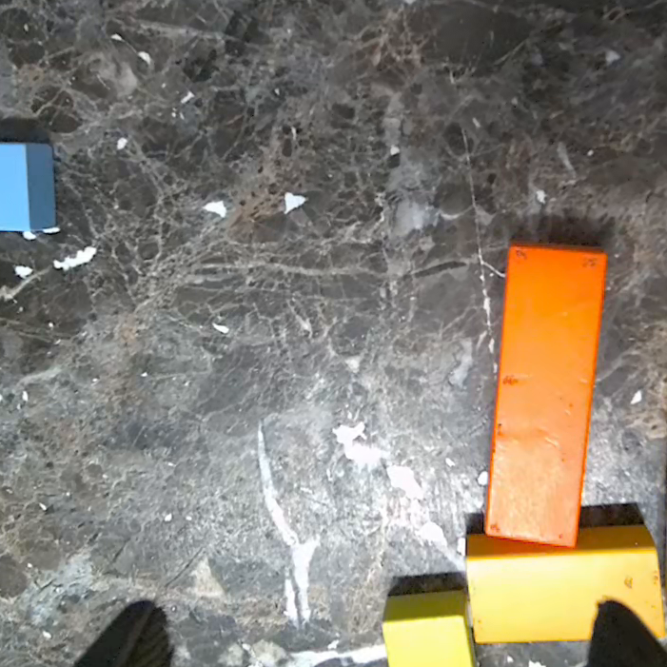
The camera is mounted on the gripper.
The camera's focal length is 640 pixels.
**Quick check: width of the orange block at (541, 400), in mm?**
29 mm

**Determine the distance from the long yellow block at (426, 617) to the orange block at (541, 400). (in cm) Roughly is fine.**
8 cm

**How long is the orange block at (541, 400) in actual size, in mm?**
89 mm

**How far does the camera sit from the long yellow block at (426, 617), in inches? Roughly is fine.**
9 in

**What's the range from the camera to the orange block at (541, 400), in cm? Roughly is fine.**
20 cm

